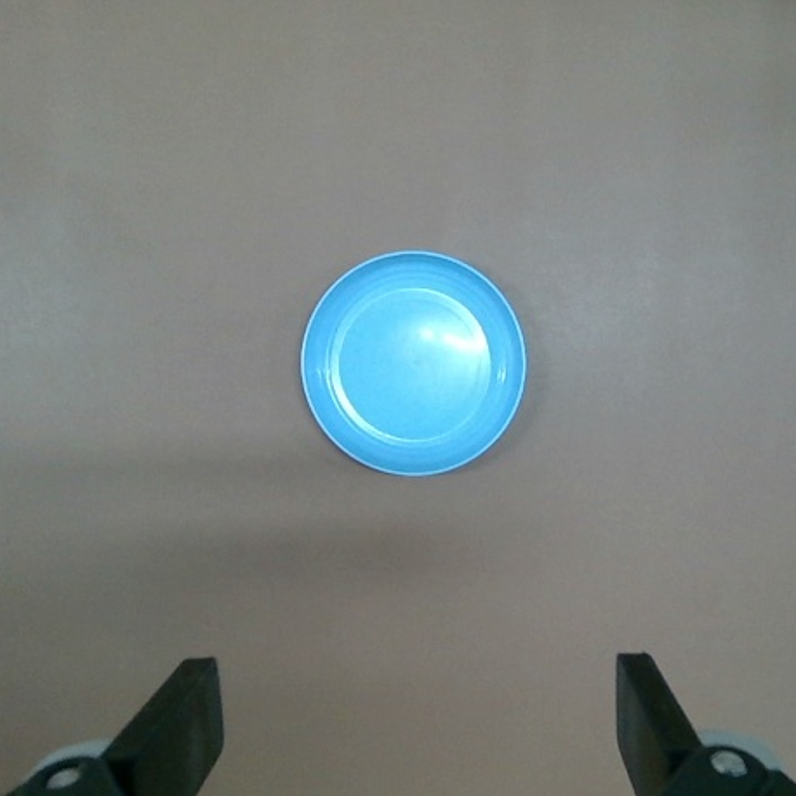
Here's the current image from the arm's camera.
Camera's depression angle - 84°
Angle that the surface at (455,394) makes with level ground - 2°
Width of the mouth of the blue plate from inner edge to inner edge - 7 inches
